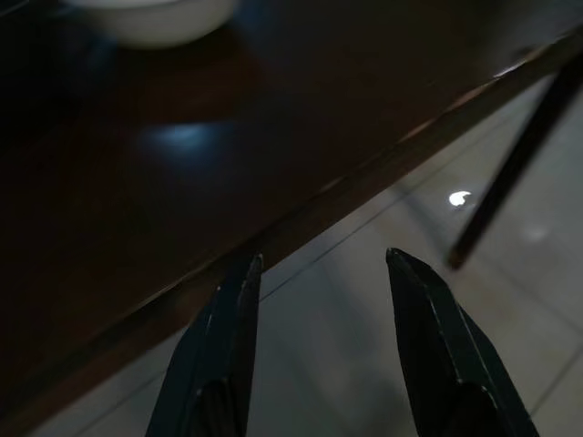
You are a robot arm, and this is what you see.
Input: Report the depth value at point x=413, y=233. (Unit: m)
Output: 0.891 m
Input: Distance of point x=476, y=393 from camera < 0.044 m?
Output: no
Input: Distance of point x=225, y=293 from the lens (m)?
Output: 0.085 m
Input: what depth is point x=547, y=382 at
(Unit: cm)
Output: 70.4 cm
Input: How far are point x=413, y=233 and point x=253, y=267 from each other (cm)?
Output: 84.6 cm
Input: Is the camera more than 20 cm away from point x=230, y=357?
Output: no
